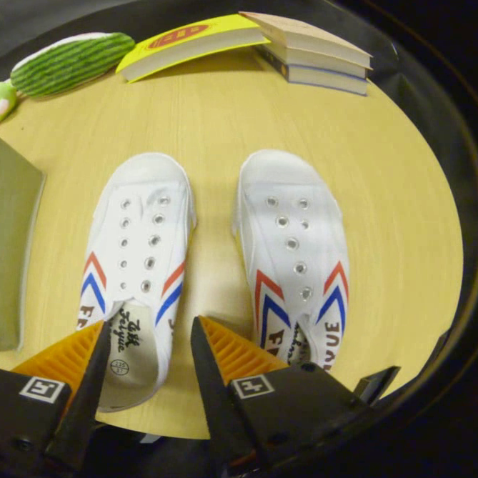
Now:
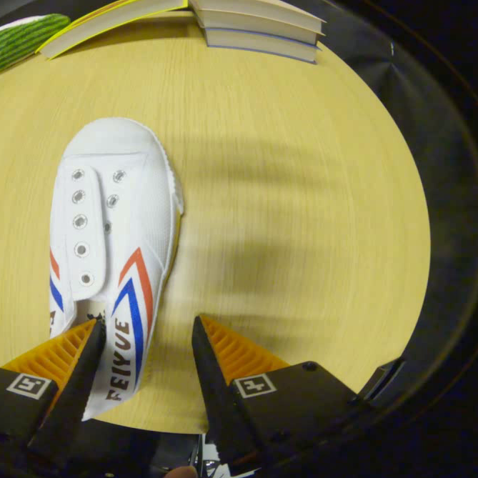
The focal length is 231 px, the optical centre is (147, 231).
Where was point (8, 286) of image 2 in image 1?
hidden
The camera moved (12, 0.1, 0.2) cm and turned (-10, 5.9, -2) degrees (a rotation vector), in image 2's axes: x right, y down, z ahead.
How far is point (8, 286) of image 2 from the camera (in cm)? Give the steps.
In image 1: hidden, so can't triangulate
Estimated depth ≈ 18.0 cm
